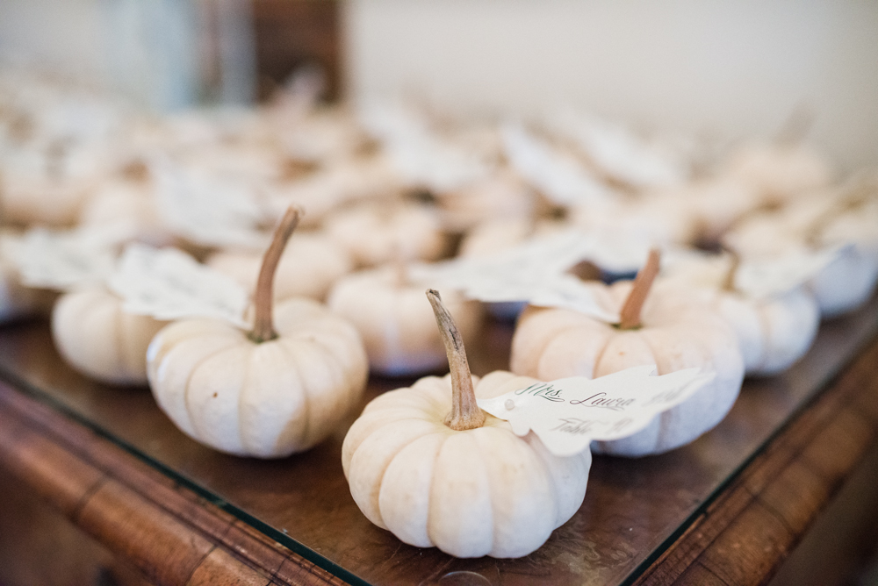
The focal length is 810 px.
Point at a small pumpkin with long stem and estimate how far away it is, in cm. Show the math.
Pixel: (457, 464)
Endpoints: (365, 411), (563, 522)
Span in pixels = sqrt((563 - 365)^2 + (522 - 411)^2) = 227 px
Physical span: about 7.2 cm
Depth = focal length * physical span / span in pixels = 810 * 7.2 / 227 = 25.7 cm
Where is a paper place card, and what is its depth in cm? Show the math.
Pixel: (593, 405)
Endpoints: (480, 407), (712, 379)
Span in pixels = sqrt((712 - 480)^2 + (407 - 379)^2) = 234 px
Physical span: about 7.5 cm
Depth = focal length * physical span / span in pixels = 810 * 7.5 / 234 = 26.0 cm
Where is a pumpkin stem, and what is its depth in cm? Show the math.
Pixel: (458, 371)
Endpoints: (435, 290), (469, 427)
Span in pixels = sqrt((469 - 435)^2 + (427 - 290)^2) = 141 px
Physical span: about 4.7 cm
Depth = focal length * physical span / span in pixels = 810 * 4.7 / 141 = 27.0 cm
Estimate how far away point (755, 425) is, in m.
0.35
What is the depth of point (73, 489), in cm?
32.5
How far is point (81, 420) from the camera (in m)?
0.35
